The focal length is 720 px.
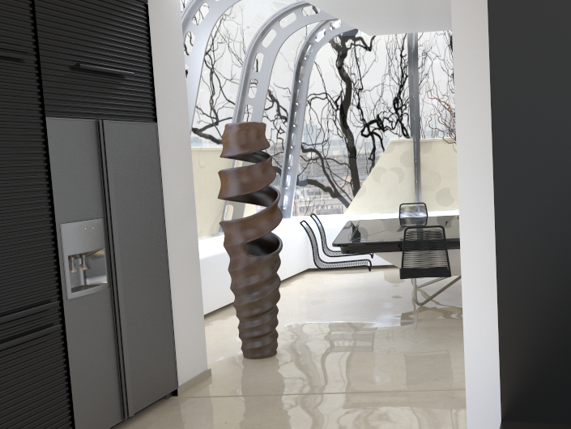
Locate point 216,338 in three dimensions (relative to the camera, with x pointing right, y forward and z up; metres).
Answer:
(-0.61, 6.37, -1.10)

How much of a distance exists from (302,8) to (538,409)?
6.92 metres

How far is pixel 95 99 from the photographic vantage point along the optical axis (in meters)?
4.15

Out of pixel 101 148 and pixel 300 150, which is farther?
pixel 300 150

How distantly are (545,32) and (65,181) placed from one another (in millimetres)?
2895

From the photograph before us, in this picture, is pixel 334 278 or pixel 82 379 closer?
pixel 82 379

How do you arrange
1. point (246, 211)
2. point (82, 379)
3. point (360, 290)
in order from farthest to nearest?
point (246, 211), point (360, 290), point (82, 379)

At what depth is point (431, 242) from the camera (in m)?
6.05

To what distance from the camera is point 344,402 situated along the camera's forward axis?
4427mm

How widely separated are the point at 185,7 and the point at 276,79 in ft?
8.44

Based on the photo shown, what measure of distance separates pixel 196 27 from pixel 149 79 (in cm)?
228

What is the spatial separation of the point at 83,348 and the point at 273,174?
2142 mm

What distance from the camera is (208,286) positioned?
23.9 ft

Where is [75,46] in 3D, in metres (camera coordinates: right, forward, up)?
(-1.13, 4.01, 0.91)

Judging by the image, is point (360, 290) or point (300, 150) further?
point (300, 150)

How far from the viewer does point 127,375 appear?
4.29m

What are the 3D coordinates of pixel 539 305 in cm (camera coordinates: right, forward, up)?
(58, 162, -21)

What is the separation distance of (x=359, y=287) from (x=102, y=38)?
4998mm

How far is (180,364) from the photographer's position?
4873 millimetres

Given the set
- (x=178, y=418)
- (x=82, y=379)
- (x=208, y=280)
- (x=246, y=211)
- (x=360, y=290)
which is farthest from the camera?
(x=246, y=211)

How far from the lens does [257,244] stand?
19.2 ft

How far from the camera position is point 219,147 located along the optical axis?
7980 millimetres

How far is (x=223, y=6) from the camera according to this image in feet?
21.8
